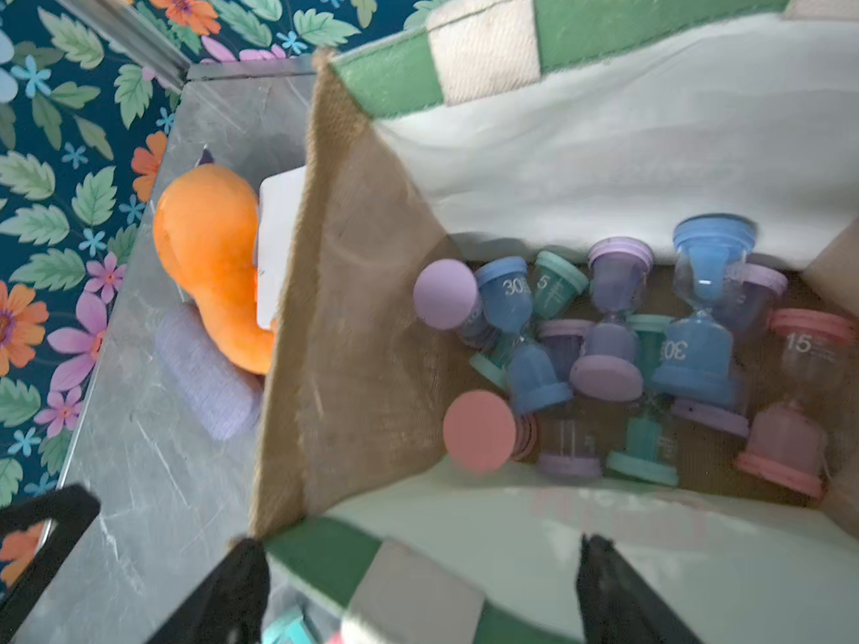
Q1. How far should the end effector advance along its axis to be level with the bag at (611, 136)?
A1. Estimated 15.5 cm.

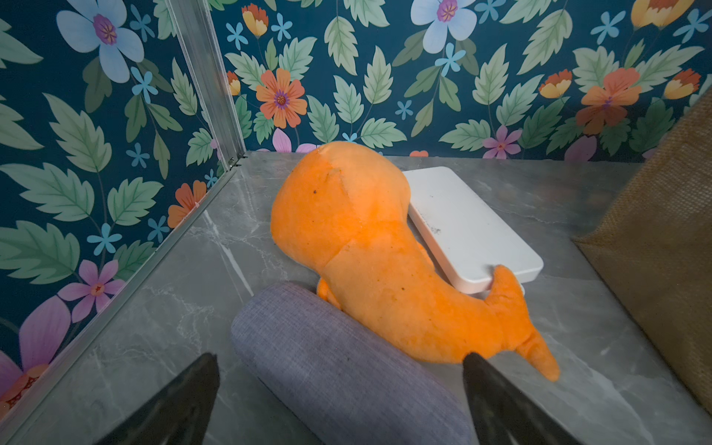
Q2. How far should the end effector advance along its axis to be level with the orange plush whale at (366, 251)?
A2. Estimated 8.7 cm.

